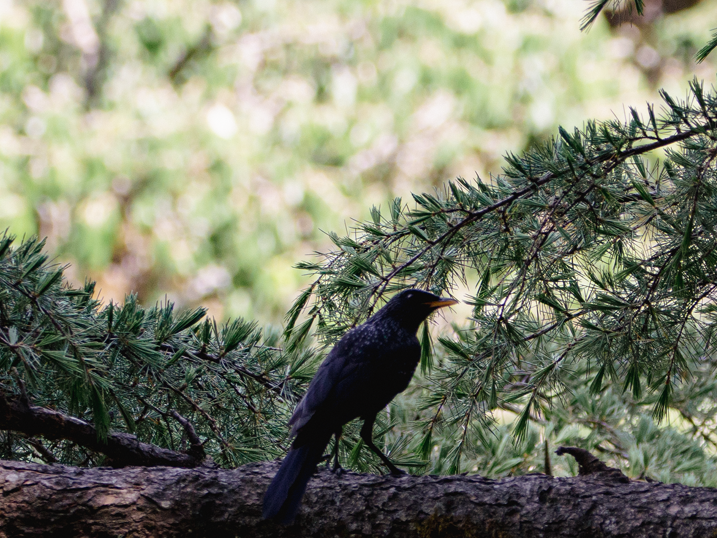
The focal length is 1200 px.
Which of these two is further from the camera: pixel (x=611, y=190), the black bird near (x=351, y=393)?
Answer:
black bird near (x=351, y=393)
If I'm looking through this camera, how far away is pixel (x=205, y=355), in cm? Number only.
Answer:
127.8
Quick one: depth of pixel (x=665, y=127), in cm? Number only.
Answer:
103.7
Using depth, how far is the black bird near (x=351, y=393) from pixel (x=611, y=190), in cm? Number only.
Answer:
36.2
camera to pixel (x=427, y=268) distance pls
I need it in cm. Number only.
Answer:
112.0
